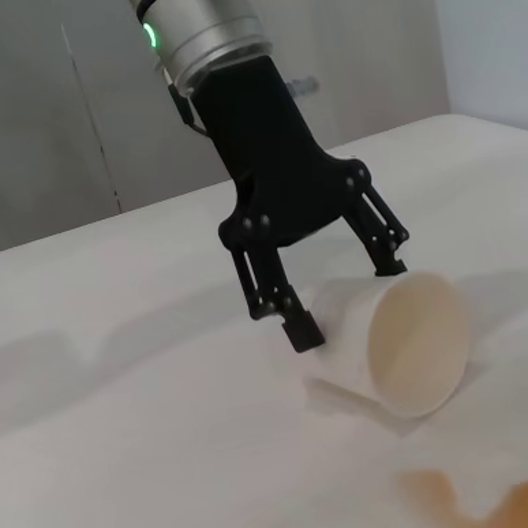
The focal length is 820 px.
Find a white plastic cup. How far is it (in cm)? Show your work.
Pixel: (397, 349)
Opposite edges: (325, 345), (470, 345)
Span in the image = 470 - 325 = 145 px
True span ~ 7.4 cm
Depth = focal length * true span / span in the image = 820 * 7.4 / 145 = 41.8 cm
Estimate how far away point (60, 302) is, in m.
0.62
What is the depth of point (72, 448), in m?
0.44
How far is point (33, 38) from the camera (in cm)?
161.8
